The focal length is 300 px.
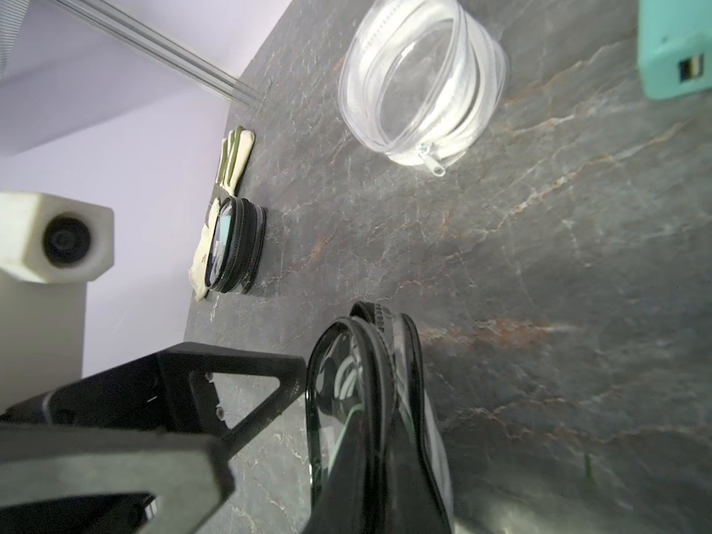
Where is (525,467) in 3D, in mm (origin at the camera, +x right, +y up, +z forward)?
(63, -69, 109)

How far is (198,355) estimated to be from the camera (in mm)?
149

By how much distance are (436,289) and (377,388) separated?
7.9 centimetres

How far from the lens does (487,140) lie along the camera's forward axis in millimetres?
144

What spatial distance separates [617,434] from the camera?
91mm

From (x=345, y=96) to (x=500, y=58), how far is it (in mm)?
94

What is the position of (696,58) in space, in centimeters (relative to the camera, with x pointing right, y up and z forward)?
(9.7, 5.5, 7.8)

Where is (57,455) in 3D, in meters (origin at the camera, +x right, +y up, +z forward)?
(-0.069, -0.041, 0.075)

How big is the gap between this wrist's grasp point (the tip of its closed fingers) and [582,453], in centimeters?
7.0

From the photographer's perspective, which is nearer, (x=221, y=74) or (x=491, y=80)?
(x=491, y=80)

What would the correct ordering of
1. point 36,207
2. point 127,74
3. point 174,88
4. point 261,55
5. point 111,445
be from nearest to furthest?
point 111,445 → point 36,207 → point 261,55 → point 127,74 → point 174,88

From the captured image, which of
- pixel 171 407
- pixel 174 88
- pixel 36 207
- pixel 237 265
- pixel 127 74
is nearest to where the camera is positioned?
pixel 36 207

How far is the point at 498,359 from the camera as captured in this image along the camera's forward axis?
123 mm

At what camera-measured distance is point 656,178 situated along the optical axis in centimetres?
9.3

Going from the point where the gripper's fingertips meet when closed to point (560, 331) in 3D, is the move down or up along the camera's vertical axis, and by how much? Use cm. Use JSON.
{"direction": "up", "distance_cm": 2.6}

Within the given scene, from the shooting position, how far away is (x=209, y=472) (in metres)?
0.08

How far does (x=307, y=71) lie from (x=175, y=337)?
49.0 cm

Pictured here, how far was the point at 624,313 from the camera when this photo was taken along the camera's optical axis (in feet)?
0.31

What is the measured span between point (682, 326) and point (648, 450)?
3.6 centimetres

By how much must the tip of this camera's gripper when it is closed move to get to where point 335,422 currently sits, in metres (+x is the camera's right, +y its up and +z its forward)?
(-0.013, -0.008, 0.022)

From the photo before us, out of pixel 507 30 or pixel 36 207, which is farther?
pixel 507 30

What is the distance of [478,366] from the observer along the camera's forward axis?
0.423 ft

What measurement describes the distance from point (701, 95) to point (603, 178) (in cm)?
3.3

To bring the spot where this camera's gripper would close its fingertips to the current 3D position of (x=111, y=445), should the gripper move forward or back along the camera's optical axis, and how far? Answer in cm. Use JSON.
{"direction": "back", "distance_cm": 1.9}

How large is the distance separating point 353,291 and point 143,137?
0.59 meters

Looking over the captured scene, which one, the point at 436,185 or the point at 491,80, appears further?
the point at 436,185

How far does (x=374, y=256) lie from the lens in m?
0.20
